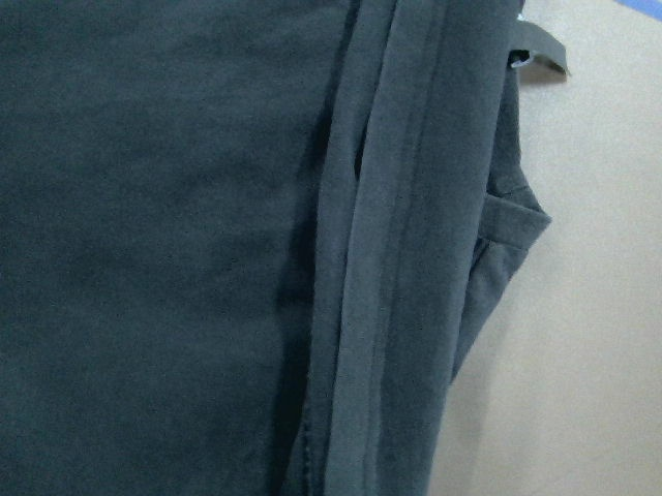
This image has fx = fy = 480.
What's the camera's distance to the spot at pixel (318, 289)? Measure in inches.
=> That's 6.4 inches.
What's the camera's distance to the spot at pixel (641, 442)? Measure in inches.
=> That's 7.2 inches.
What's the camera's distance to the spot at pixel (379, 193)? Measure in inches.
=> That's 6.7 inches.
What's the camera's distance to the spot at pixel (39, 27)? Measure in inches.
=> That's 6.8 inches.
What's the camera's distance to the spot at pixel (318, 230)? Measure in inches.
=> That's 6.6 inches.
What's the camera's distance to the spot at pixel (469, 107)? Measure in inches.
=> That's 7.1 inches.
